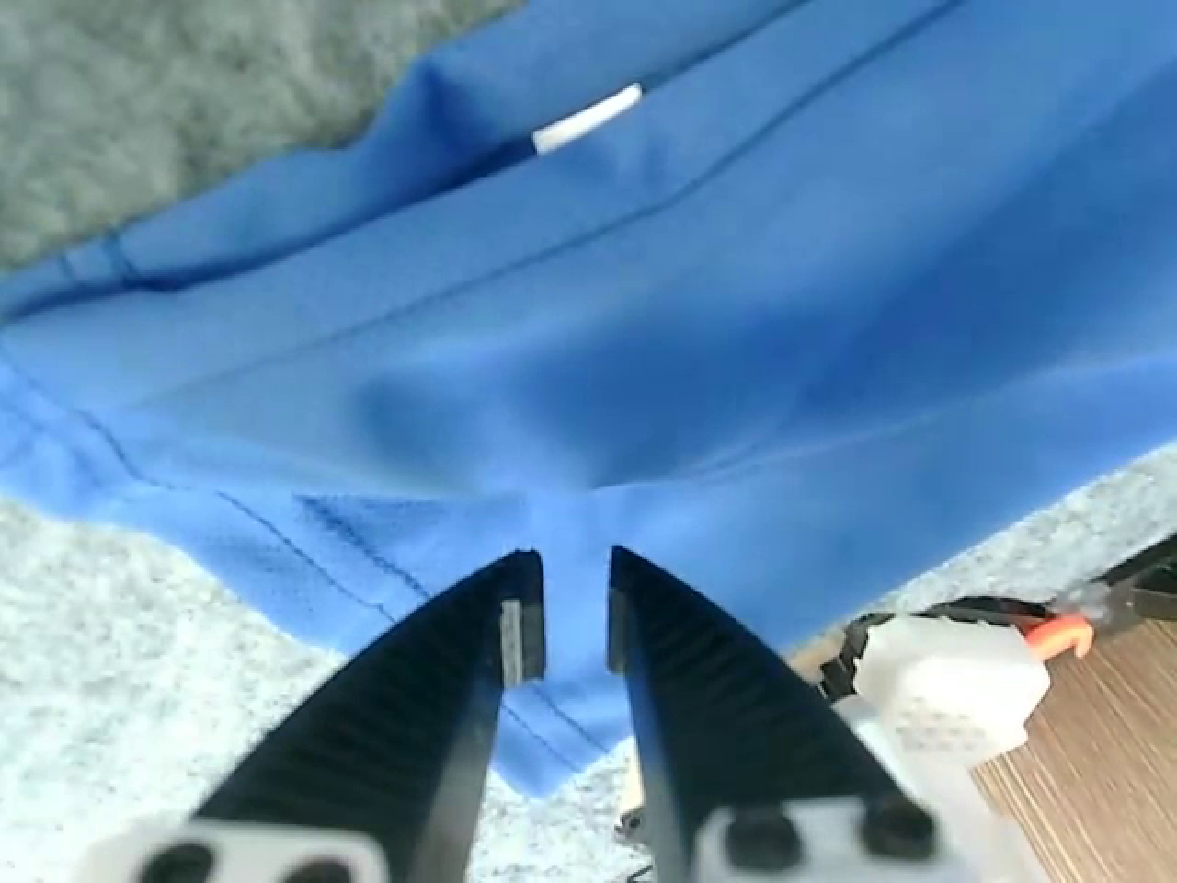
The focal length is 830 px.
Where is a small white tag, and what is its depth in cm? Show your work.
Position in the image: (574, 127)
Edges: (535, 145), (643, 93)
Span in the image = √((643 - 535)² + (145 - 93)²) = 120 px
True span ≈ 1.5 cm
Depth = focal length · true span / span in the image = 830 · 1.5 / 120 = 10.4 cm
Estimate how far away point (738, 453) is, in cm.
15.6
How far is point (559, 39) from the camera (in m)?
0.10
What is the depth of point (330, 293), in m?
0.11
